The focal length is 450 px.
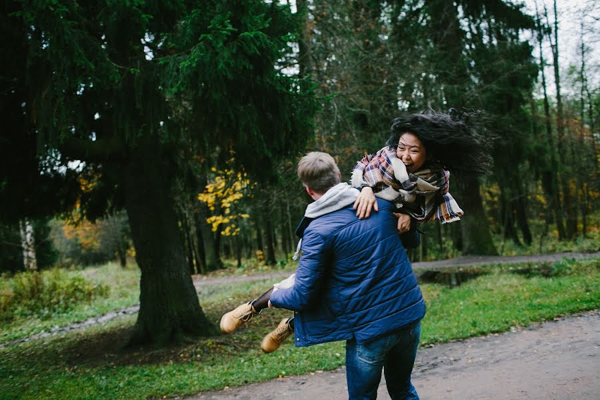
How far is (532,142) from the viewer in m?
16.6

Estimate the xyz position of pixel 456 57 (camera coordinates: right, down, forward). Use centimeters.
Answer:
(554, -505, 1606)

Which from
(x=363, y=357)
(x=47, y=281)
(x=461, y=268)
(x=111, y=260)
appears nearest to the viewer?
(x=363, y=357)

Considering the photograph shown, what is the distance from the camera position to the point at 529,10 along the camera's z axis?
17.0m

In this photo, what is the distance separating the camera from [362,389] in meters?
2.53

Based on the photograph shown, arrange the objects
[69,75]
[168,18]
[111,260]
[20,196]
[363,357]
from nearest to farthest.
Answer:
1. [363,357]
2. [69,75]
3. [168,18]
4. [20,196]
5. [111,260]

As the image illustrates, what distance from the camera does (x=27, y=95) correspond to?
6.74 m

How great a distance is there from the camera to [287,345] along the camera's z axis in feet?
26.5

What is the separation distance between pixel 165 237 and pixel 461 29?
13725mm

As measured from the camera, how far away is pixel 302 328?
259 cm

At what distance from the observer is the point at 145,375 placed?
21.8ft

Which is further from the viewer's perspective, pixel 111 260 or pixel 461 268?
pixel 111 260

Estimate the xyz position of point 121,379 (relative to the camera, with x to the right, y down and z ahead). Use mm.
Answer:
(-2549, 2559, 6477)

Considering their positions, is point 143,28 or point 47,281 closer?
point 143,28

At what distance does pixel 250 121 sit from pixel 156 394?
3978 millimetres

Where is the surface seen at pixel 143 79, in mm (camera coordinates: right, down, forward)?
(-2252, -1726, 6500)

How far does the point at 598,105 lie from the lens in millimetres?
17609

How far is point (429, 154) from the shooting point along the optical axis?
111 inches

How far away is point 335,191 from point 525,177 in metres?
21.0

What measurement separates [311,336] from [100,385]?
484cm

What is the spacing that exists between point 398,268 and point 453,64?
14883mm

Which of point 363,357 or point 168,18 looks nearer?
point 363,357

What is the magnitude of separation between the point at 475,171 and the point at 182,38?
16.1 feet
